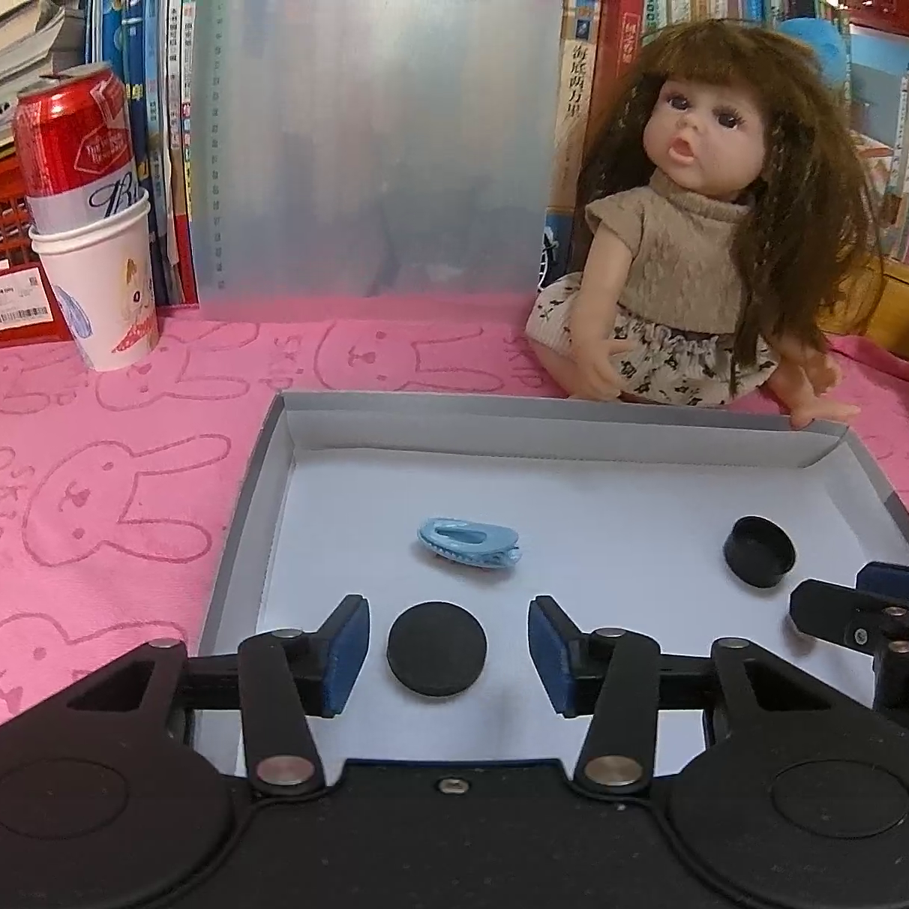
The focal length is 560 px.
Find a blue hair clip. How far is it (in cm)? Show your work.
Location: (469, 542)
Edge pixels: (417, 535), (520, 551)
Span in the image = sqrt((520 - 417)^2 + (551 - 535)^2) = 104 px
True span ≈ 3.9 cm
Distance = focal length * true span / span in the image = 560 * 3.9 / 104 = 21.0 cm
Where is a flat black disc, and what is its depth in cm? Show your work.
Location: (437, 649)
Edge pixels: (386, 649), (487, 649)
Span in the image = 487 - 386 = 101 px
True span ≈ 3.4 cm
Distance = focal length * true span / span in the image = 560 * 3.4 / 101 = 18.9 cm
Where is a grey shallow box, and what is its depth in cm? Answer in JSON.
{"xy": [246, 526], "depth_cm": 18.8}
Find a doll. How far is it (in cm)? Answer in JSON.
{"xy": [681, 248], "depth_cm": 26.6}
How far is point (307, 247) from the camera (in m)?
0.331
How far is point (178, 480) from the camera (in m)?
0.236
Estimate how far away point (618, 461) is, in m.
0.260
